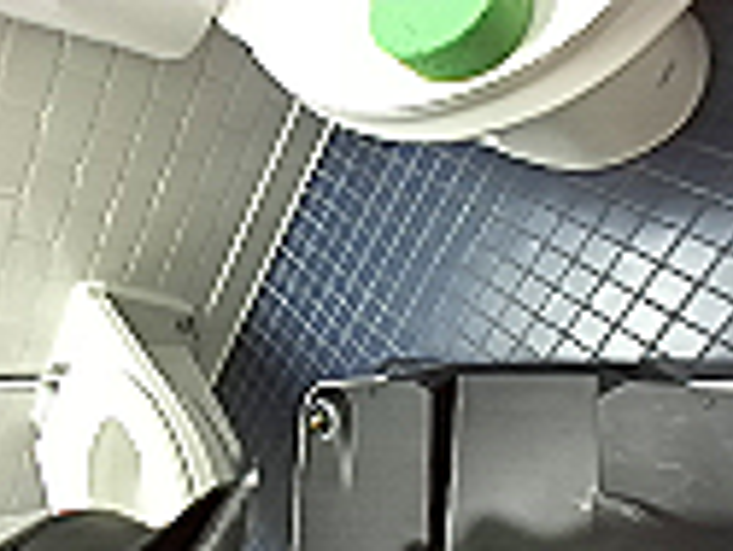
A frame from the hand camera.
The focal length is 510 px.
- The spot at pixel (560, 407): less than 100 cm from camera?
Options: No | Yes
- Yes
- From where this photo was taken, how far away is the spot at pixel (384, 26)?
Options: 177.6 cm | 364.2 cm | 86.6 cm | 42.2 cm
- 42.2 cm
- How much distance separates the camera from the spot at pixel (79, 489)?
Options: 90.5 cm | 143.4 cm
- 90.5 cm
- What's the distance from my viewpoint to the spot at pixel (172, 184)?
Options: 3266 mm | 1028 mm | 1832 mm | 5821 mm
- 1028 mm
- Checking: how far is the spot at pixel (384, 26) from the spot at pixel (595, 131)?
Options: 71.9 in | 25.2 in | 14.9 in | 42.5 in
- 14.9 in
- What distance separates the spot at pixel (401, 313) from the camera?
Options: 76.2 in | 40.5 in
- 40.5 in
